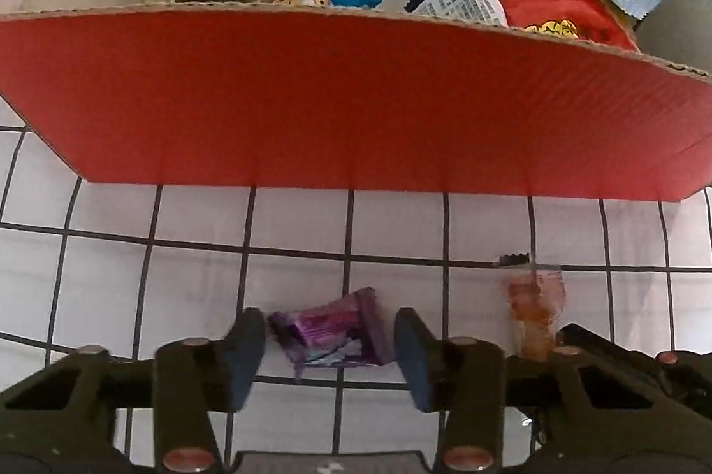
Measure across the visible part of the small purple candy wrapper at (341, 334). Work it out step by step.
Actual size: about 3.6 cm
Opposite edges: (285, 351), (382, 323)
Size in the image = sqrt((382 - 285)^2 + (351 - 323)^2) = 101 px
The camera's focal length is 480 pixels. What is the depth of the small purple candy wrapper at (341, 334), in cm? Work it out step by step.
Depth = focal length * actual size / size in the image = 480 * 3.6 / 101 = 17.1 cm
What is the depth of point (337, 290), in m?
0.175
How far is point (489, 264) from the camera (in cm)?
18.1
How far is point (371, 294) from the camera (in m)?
0.174
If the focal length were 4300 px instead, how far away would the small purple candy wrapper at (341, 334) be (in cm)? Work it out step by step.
Depth = focal length * actual size / size in the image = 4300 * 3.6 / 101 = 153.3 cm
